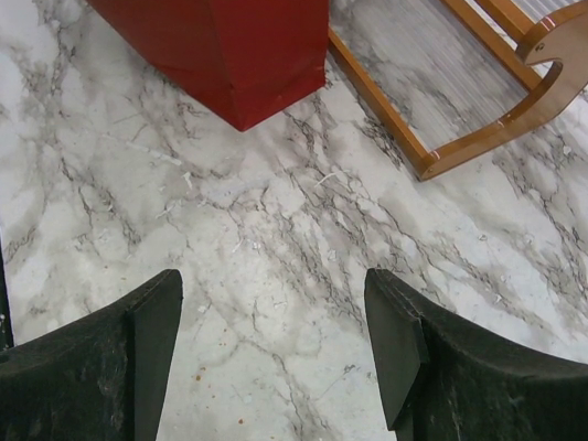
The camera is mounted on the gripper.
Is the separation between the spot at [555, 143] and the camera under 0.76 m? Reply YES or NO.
YES
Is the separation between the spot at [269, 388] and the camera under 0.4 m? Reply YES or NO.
YES
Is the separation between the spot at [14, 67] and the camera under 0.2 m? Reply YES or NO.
NO
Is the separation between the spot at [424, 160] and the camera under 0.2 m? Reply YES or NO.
NO
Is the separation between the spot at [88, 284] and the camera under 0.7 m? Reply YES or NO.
YES
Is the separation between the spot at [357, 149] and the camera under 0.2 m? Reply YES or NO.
NO
